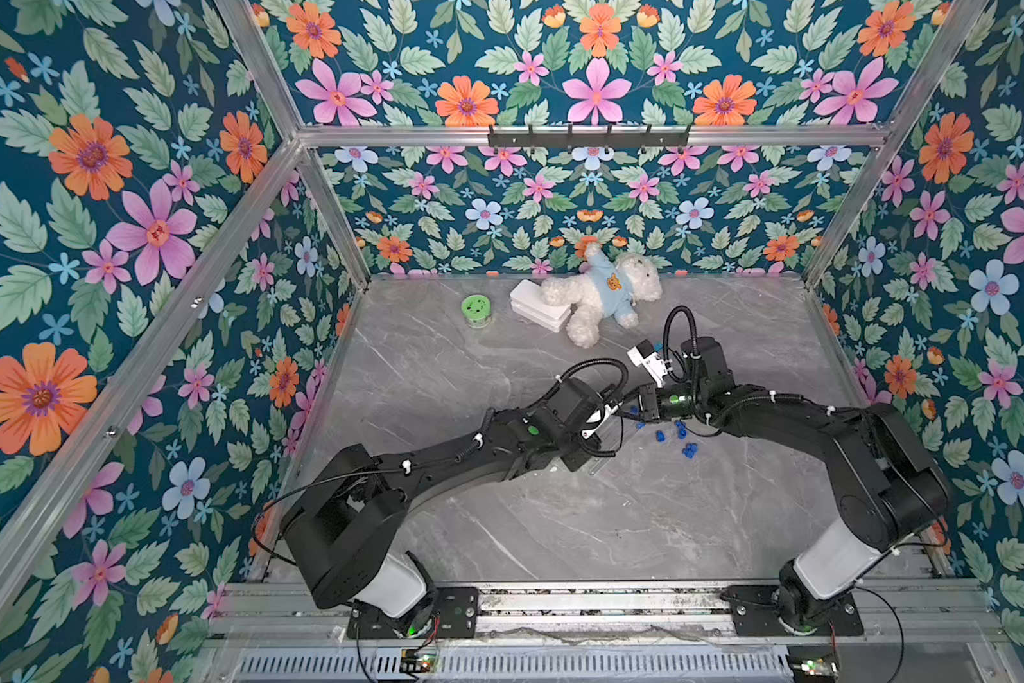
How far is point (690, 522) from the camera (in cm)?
84.5
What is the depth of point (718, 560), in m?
0.806
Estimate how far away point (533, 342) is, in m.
1.098
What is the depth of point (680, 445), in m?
0.940
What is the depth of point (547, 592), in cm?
78.3
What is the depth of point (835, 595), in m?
0.645
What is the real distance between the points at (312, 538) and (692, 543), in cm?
62.7
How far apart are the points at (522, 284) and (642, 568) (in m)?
0.656
